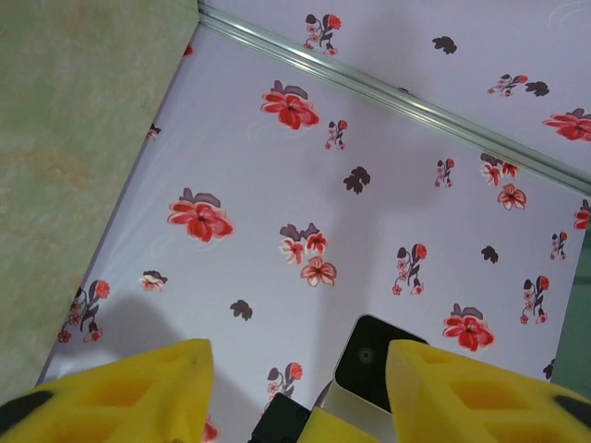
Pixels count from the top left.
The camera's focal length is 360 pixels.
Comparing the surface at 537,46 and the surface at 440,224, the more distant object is the surface at 440,224.
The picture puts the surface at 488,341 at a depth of 752 mm.
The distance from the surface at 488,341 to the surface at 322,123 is 567 mm.
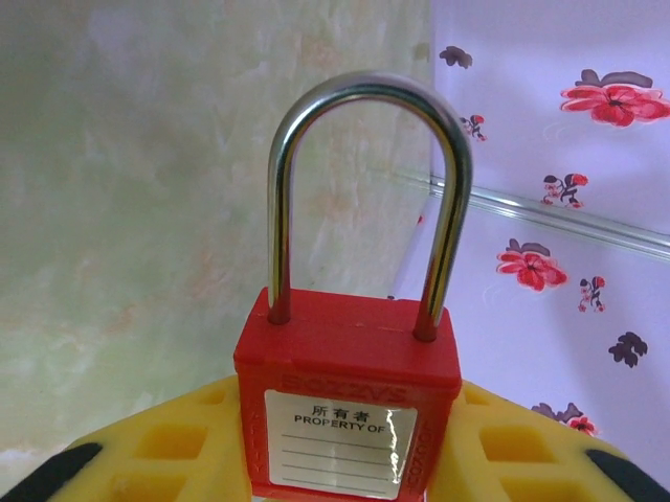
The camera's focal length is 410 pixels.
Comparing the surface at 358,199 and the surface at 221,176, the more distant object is the surface at 358,199.
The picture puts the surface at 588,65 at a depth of 459 mm.
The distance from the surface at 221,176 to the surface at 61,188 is 80 mm.
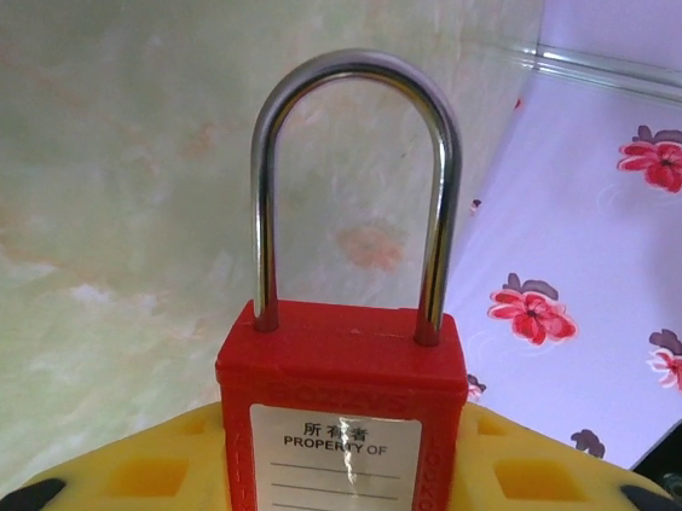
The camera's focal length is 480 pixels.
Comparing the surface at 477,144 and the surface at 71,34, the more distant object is the surface at 477,144.
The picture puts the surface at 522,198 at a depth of 710 mm.
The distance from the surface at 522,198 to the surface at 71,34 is 692 mm.
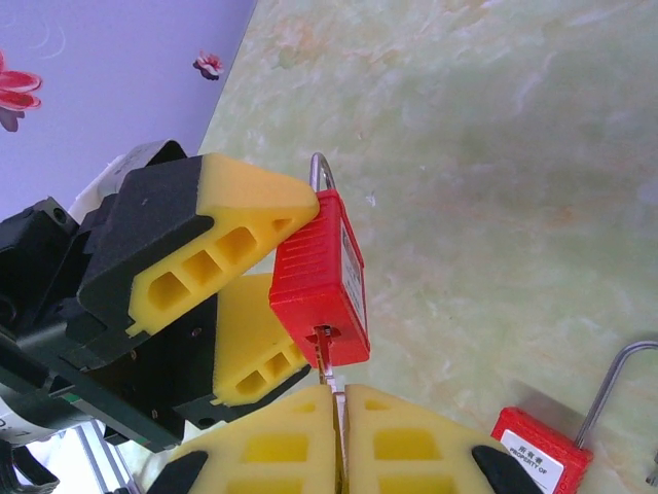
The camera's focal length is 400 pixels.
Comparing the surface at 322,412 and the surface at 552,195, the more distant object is the surface at 552,195.
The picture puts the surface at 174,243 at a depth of 106 mm.
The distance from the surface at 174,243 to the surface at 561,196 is 205 mm.
